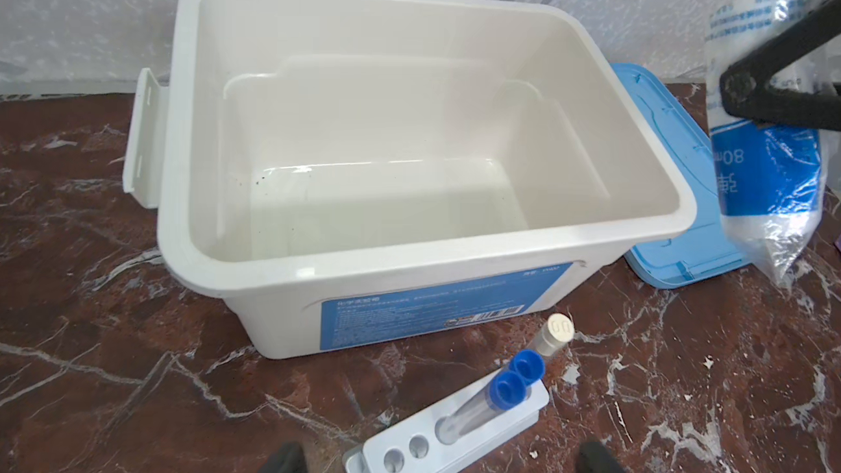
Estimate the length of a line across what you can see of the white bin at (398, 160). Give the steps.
Physical size ≈ 35.1 cm
Edge pixels: (126, 157), (694, 206)
Size in the image = √((694 - 126)² + (206 - 157)²) = 570 px
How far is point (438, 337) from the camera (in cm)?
38.9
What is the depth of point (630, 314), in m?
0.454
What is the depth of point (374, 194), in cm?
45.2
